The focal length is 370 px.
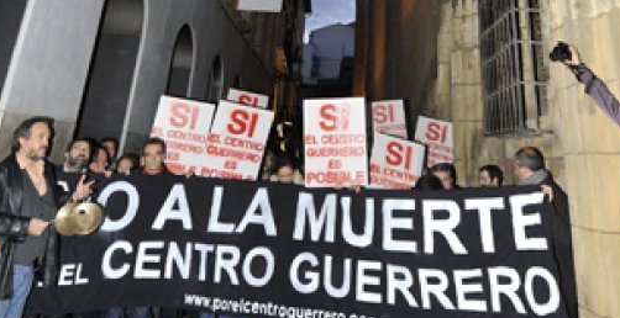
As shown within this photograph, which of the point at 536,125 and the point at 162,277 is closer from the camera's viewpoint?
the point at 162,277

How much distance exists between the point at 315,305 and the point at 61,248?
2.65 meters

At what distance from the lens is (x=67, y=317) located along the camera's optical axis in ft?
14.9

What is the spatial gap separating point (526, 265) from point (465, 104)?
15.7 feet

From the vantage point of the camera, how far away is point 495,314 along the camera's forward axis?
3.17 m

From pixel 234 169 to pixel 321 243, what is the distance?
7.32 ft

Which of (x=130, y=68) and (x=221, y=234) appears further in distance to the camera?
(x=130, y=68)

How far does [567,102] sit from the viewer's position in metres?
3.83

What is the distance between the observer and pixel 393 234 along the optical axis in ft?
11.9

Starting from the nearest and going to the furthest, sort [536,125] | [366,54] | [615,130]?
[615,130] → [536,125] → [366,54]

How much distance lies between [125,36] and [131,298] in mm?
6086

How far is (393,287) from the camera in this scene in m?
3.49

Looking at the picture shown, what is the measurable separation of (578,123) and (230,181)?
375 cm

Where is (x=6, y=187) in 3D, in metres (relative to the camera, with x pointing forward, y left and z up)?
(3.35, 2.61, -0.25)

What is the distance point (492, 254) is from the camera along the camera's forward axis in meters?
3.27

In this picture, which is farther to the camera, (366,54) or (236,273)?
(366,54)

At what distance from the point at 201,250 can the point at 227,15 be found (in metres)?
10.6

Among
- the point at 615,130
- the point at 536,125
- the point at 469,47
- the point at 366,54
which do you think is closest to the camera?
the point at 615,130

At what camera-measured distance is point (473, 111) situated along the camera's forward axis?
7.16 m

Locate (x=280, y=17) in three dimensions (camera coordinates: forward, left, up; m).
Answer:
(25.25, 1.94, 9.81)

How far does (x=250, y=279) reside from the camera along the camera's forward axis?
3786 millimetres

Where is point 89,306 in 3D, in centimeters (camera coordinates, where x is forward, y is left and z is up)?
(382, 217, -146)

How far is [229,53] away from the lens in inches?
526
